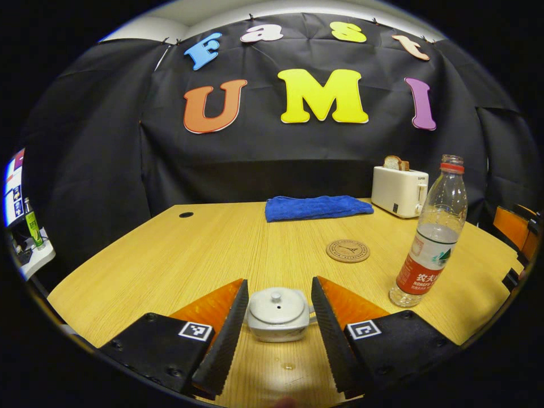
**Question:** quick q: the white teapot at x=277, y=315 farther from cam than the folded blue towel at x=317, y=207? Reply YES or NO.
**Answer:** NO

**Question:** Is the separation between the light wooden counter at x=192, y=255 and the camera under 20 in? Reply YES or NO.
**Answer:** YES

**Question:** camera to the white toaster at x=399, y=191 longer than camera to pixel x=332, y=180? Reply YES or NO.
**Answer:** NO

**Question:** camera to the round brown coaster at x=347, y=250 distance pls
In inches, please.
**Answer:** From the viewpoint of this photo, the round brown coaster at x=347, y=250 is 11.6 in away.

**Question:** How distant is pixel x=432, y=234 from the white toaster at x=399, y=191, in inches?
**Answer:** A string stretched from the white toaster at x=399, y=191 to pixel x=432, y=234 would measure 14.8 in.

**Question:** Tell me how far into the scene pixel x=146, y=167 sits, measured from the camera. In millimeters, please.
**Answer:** Pixel x=146, y=167 is at a depth of 635 mm.

